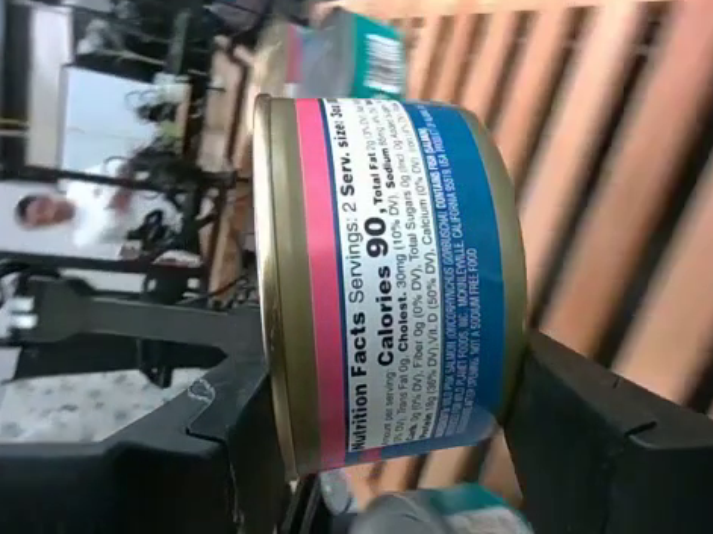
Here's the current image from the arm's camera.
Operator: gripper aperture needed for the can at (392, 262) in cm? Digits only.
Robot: 4.4
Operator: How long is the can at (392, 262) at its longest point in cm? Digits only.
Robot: 6.6
